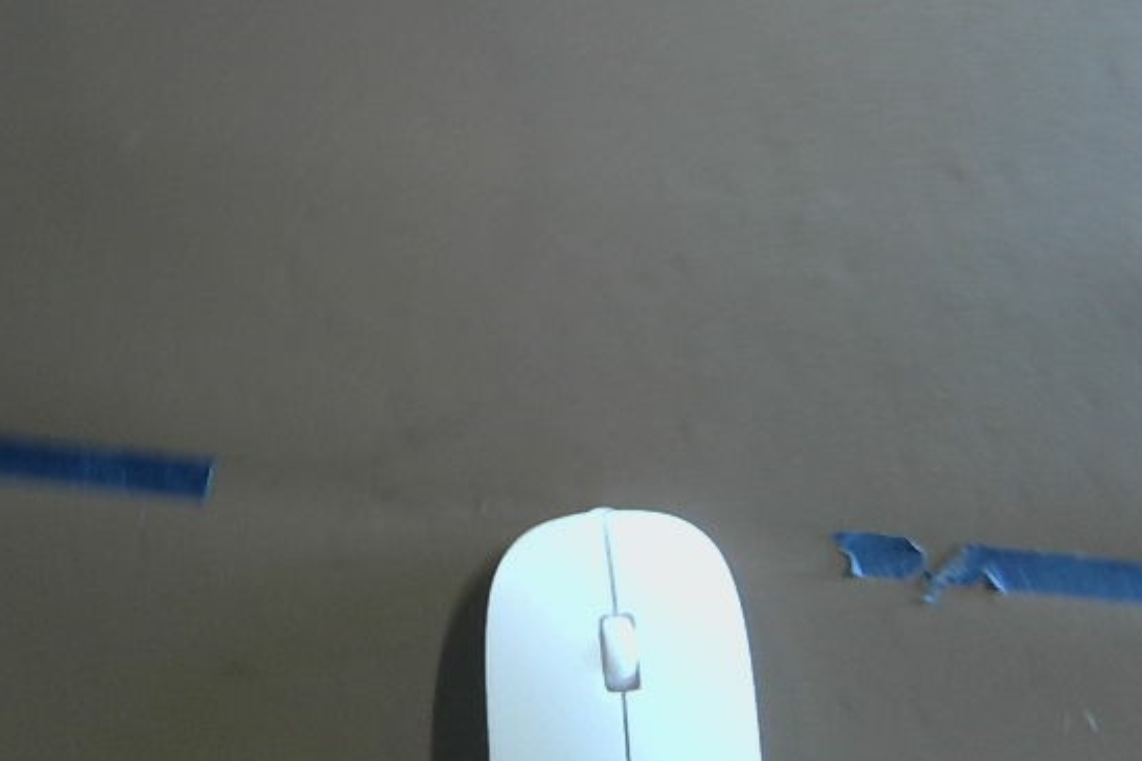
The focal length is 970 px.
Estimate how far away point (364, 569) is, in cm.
22.2
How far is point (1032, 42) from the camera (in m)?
0.226
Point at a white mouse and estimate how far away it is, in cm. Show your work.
Location: (618, 651)
Endpoints: (486, 656), (749, 656)
Apparent span = 749 − 486 = 263 px
Real span ≈ 5.6 cm
Distance = focal length × real span ÷ apparent span = 970 × 5.6 ÷ 263 = 20.7 cm
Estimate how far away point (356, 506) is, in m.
0.222
